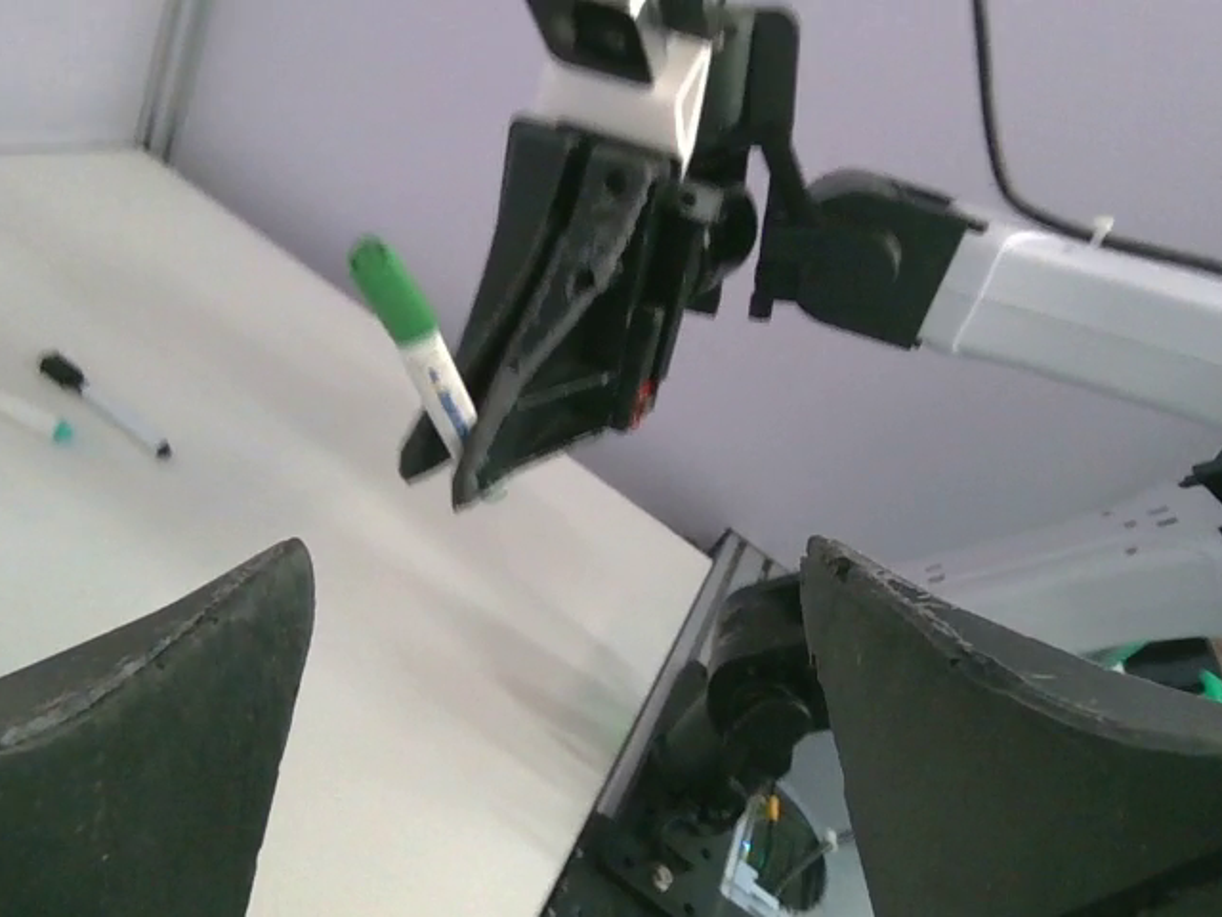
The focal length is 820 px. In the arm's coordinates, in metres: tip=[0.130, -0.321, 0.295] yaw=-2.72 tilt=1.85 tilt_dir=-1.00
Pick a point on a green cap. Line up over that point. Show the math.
Green cap: at (386, 285)
Where the gripper would land: below the image
Gap right in the image: about -0.048 m
Gap up in the image: about 0.076 m
Image right, in the arm's axes = (cos(yaw), sin(yaw)) = (cos(-2.72), sin(-2.72)) = (-0.912, -0.409)
Image up, in the arm's axes = (-sin(yaw), cos(yaw)) = (0.409, -0.912)
Move = gap right * image right + gap up * image up = -0.048 * (-0.912, -0.409) + 0.076 * (0.409, -0.912) = (0.075, -0.050) m
Goal = tip + move = (0.130, -0.321) + (0.075, -0.050) = (0.205, -0.371) m
Distance to move = sqrt(0.075^2 + (-0.050)^2) = 0.090 m
Lined up already (within 0.02 m)? 0.090 >= 0.02, so no
